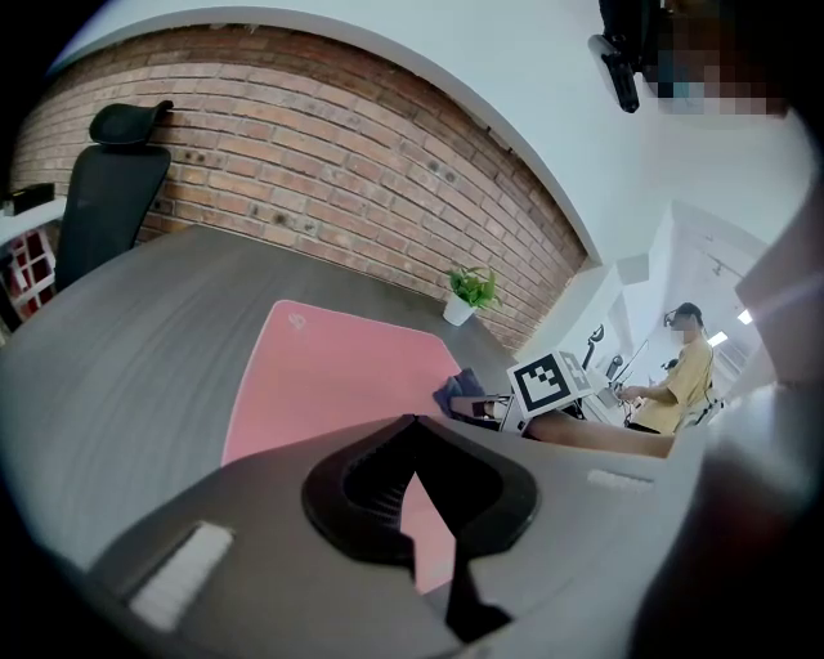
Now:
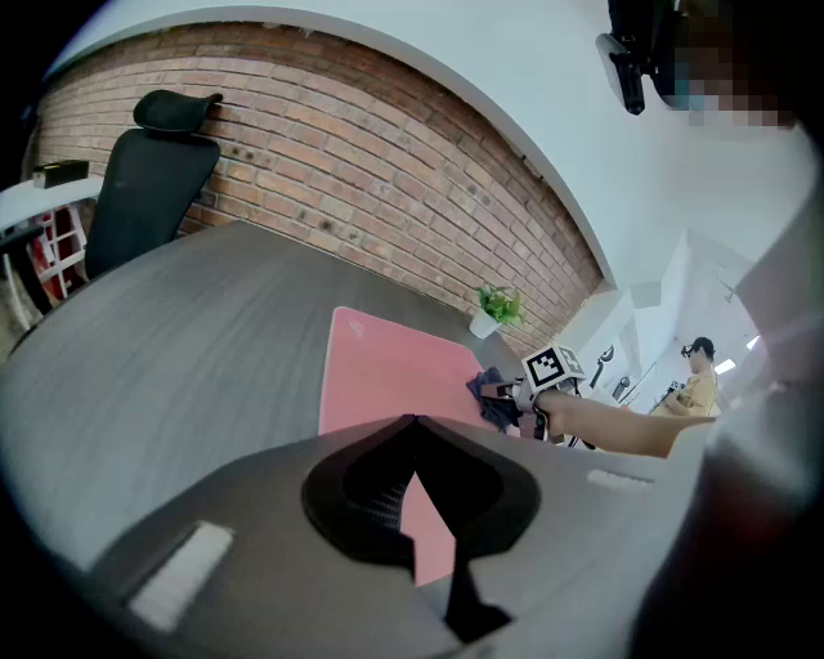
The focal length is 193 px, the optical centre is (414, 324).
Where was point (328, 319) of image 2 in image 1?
[265, 315]
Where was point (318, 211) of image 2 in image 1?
[271, 205]
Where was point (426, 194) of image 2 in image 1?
[383, 175]
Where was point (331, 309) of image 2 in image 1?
[271, 304]
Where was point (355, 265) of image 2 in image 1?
[314, 258]
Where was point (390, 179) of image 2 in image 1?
[342, 163]
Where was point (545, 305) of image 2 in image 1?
[527, 287]
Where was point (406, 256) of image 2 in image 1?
[368, 244]
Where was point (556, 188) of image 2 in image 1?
[528, 161]
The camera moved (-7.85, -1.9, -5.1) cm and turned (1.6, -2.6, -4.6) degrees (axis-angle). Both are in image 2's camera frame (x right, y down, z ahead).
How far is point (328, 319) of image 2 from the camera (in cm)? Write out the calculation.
In image 1: (265, 315)
Lens distortion: too large to triangulate
Estimated depth ≈ 35.2 cm
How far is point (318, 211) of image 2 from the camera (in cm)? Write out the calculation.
In image 1: (271, 205)
Lens distortion: too large to triangulate
Estimated depth ≈ 54.7 cm
